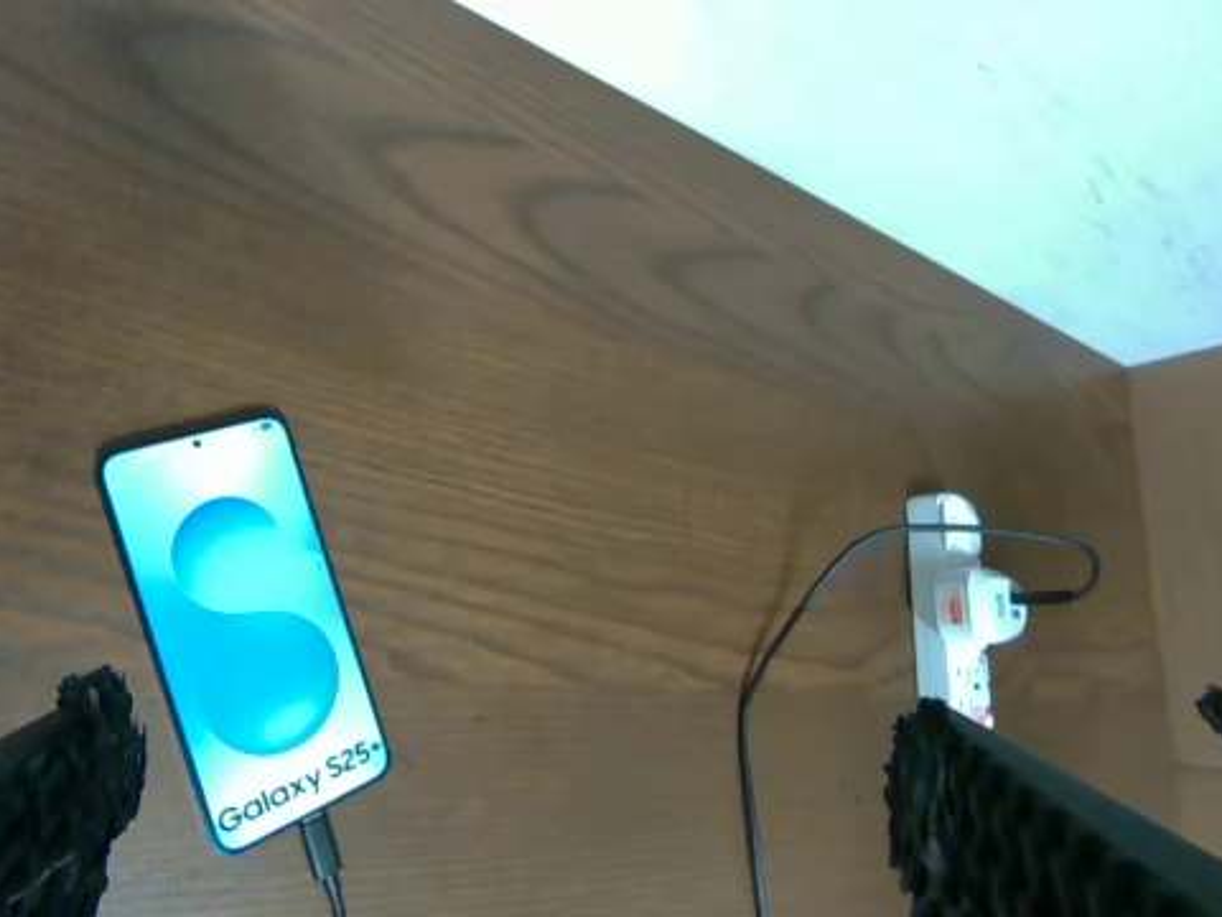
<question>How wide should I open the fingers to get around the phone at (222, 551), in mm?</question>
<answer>About 73 mm.</answer>
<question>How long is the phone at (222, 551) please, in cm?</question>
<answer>About 16 cm.</answer>
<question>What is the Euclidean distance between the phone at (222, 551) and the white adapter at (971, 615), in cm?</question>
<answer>About 47 cm.</answer>
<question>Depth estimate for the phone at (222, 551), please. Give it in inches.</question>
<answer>About 13 in.</answer>
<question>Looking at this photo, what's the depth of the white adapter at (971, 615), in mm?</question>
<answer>About 536 mm.</answer>
